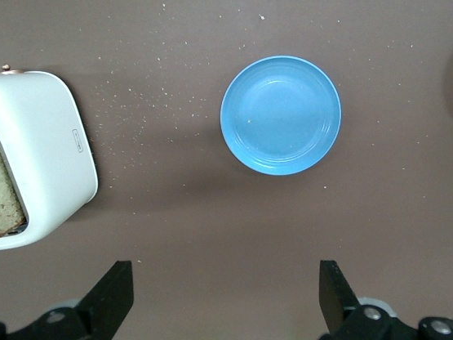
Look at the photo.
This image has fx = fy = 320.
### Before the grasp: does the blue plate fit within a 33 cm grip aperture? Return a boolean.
true

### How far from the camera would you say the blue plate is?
53.1 cm

